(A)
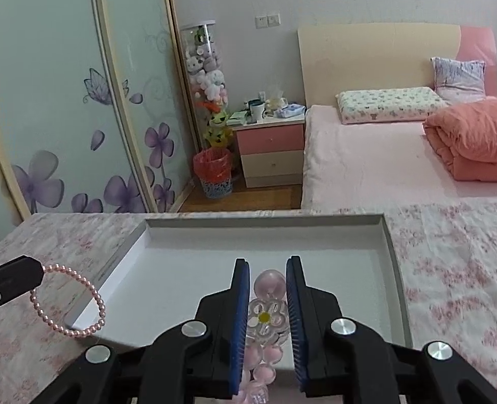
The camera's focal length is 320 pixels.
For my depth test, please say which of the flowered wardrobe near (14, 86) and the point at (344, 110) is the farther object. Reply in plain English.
In this photo, of the flowered wardrobe near (14, 86) and the point at (344, 110), the more distant one is the point at (344, 110).
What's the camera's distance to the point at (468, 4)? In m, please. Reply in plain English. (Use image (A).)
Measured from the camera, the point at (468, 4) is 1.51 m away.
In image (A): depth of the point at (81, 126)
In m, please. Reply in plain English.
The point at (81, 126) lies at roughly 1.27 m from the camera.
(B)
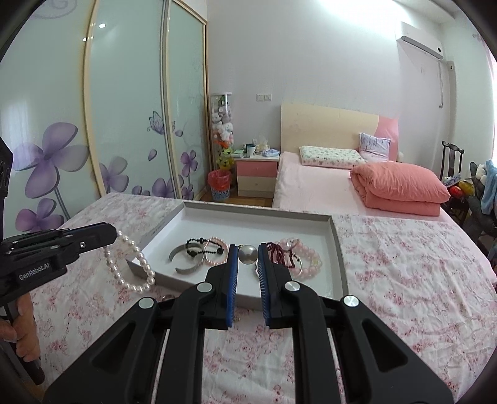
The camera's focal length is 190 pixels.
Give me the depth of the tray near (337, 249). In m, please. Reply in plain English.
The scene depth at the tray near (337, 249) is 0.28 m.
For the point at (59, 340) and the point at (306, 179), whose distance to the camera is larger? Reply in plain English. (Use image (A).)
Given the point at (59, 340) and the point at (306, 179), the farther one from the lens is the point at (306, 179).
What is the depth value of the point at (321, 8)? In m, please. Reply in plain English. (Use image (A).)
The camera sees the point at (321, 8) at a depth of 1.81 m.
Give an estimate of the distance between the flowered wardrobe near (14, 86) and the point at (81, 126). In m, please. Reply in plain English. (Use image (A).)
Measured in 3D, the distance from the flowered wardrobe near (14, 86) to the point at (81, 126) is 0.42 m.
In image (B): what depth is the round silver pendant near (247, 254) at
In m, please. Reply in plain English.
The round silver pendant near (247, 254) is at a depth of 0.13 m.
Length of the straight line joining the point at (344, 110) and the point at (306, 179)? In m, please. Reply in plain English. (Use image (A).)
The real-world distance between the point at (344, 110) and the point at (306, 179) is approximately 0.69 m.
